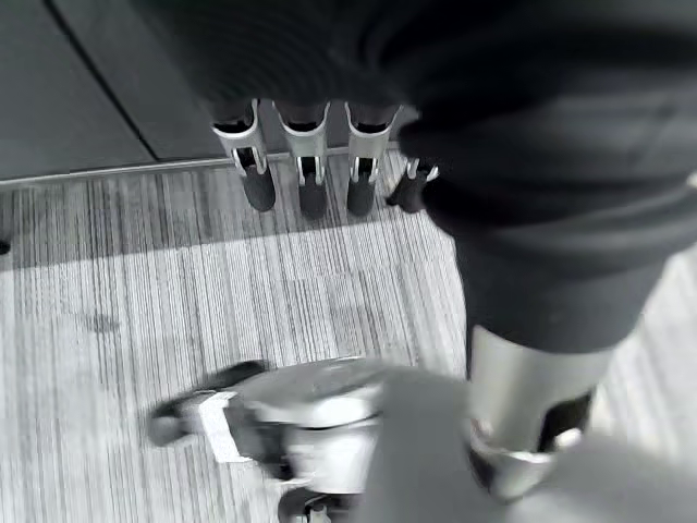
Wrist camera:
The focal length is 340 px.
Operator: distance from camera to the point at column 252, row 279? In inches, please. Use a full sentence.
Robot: The picture puts the point at column 252, row 279 at a depth of 25.2in.
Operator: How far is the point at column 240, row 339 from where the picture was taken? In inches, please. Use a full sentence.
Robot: Relative to the camera, the point at column 240, row 339 sits at a depth of 24.1in.
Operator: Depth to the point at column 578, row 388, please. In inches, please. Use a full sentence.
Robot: The point at column 578, row 388 is at a depth of 3.3in.
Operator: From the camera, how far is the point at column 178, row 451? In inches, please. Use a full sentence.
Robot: Measured from the camera, the point at column 178, row 451 is 22.4in away.
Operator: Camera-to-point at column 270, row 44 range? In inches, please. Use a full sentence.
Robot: Judging by eye, the point at column 270, row 44 is 2.6in from the camera.
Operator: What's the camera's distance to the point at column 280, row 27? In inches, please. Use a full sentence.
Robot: The range from the camera to the point at column 280, row 27 is 2.4in.
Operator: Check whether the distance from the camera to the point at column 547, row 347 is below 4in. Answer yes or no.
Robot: Yes.
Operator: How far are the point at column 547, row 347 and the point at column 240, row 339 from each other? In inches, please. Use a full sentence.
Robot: Taking depth into account, the point at column 547, row 347 and the point at column 240, row 339 are 23.5in apart.
